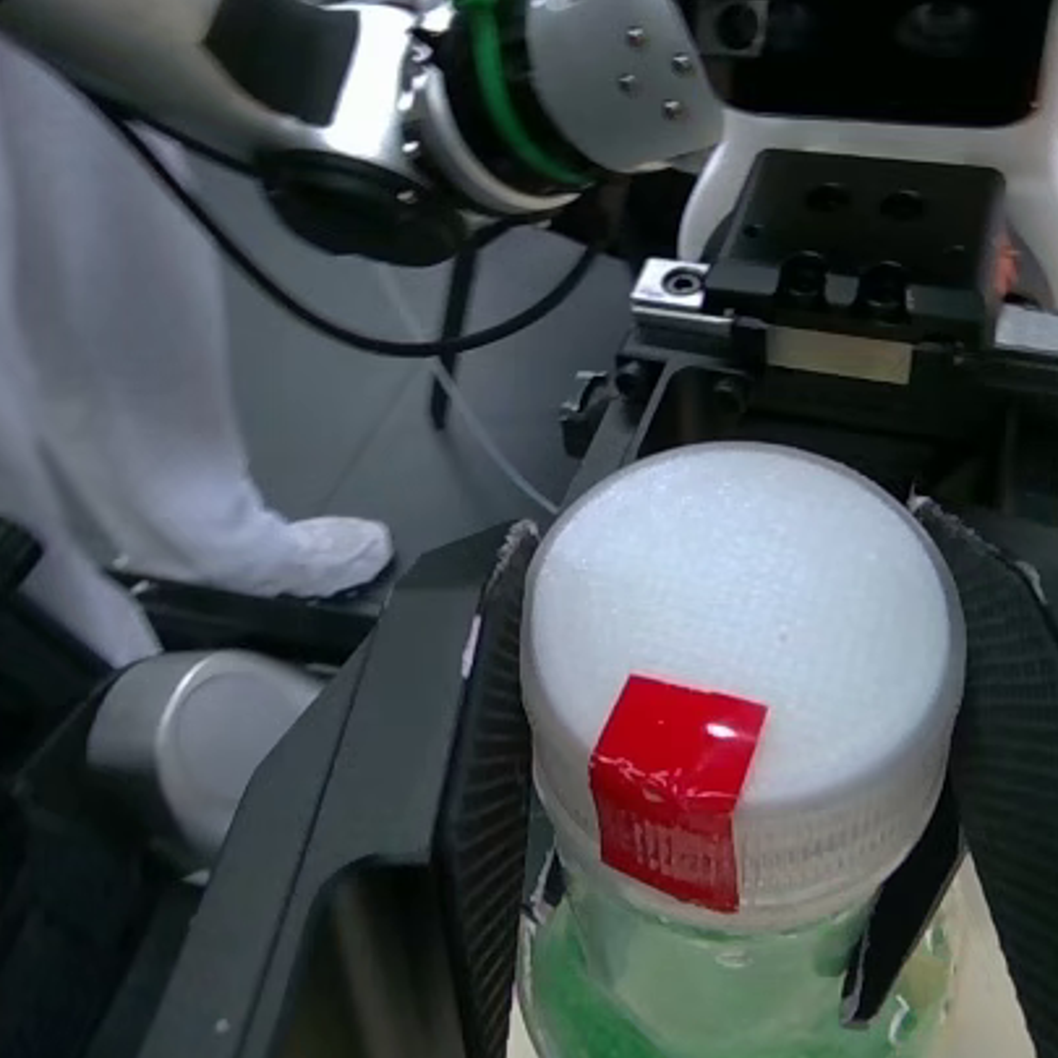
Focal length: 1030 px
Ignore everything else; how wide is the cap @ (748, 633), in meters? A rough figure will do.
Best guess: 0.03 m.

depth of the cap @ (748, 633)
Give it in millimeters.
I'd say 84 mm.

